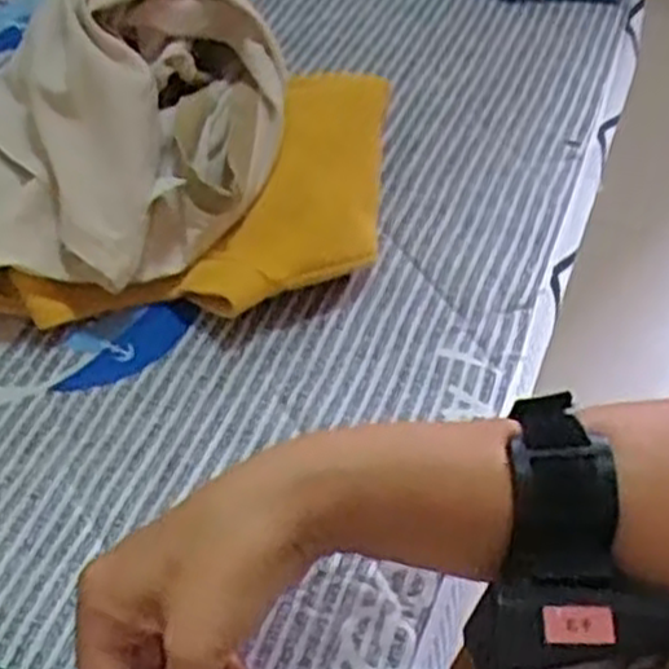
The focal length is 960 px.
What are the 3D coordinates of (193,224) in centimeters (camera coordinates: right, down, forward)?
(-7.1, -5.5, 48.3)

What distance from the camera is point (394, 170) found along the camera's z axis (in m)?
0.60

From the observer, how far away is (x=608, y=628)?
1.048 ft

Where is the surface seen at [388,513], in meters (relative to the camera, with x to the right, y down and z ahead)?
(0.018, 0.060, 0.323)

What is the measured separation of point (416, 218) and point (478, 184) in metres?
0.05

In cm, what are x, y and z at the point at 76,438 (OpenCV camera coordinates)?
(-12.1, 4.8, 44.2)

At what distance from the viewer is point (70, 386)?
0.46 m

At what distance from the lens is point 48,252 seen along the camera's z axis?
0.47m

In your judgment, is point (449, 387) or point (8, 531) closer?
point (8, 531)

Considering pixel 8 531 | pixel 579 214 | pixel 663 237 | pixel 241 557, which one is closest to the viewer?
pixel 241 557

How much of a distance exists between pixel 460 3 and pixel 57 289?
43.0 cm

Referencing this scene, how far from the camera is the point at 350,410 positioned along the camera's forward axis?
1.541 ft

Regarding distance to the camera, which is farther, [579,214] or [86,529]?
[579,214]

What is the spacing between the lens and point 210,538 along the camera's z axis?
0.31 metres

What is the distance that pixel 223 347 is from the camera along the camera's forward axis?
1.606ft

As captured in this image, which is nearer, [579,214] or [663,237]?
[579,214]

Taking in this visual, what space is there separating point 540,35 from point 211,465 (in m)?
0.45

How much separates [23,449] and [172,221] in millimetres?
137

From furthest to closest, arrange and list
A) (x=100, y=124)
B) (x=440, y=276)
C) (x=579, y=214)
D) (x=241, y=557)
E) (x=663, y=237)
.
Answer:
1. (x=663, y=237)
2. (x=579, y=214)
3. (x=440, y=276)
4. (x=100, y=124)
5. (x=241, y=557)

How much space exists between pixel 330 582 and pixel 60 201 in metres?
0.23

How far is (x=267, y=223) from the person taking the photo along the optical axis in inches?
18.96

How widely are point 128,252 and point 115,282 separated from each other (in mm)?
16

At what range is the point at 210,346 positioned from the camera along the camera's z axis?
0.49 meters
